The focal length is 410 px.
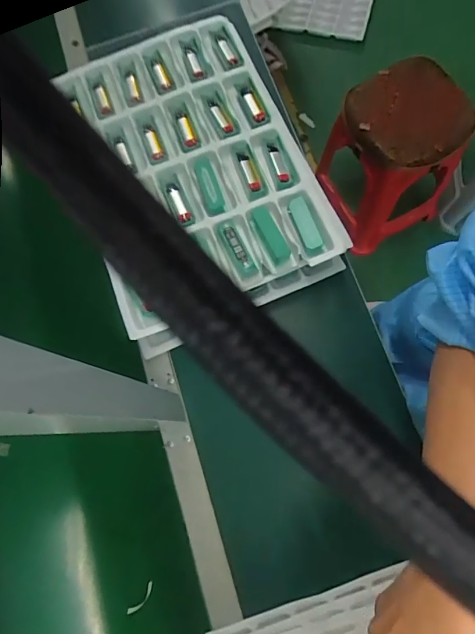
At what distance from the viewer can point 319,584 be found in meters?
0.58

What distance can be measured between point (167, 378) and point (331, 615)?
34.8 centimetres

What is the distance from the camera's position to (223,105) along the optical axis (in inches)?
24.23

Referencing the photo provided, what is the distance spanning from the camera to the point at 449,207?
1267mm

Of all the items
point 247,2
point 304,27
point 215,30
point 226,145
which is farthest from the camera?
point 304,27

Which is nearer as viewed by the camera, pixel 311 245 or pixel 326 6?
pixel 311 245

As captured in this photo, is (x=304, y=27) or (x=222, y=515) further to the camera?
(x=304, y=27)

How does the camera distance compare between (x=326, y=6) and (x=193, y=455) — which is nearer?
(x=193, y=455)

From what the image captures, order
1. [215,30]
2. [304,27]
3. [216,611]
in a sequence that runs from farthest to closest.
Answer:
[304,27]
[215,30]
[216,611]

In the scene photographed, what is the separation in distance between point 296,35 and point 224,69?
43.65 inches

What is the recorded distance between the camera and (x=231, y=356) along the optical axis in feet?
1.99

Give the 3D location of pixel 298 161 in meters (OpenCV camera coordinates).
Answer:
(0.088, -0.223, 0.580)

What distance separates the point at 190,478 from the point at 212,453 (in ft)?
0.26

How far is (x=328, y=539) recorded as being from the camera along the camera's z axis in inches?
23.88

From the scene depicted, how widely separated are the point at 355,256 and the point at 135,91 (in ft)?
2.84

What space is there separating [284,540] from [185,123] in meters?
0.65

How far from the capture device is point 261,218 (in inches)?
21.96

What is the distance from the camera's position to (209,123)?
24.02 inches

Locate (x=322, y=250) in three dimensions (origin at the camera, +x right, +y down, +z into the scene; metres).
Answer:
(0.114, -0.090, 0.548)

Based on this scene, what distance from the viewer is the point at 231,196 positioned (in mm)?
570

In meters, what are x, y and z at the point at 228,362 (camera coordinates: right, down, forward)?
(-0.014, 0.068, 0.611)

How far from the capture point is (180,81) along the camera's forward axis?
62.8 centimetres

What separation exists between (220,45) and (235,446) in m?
0.63
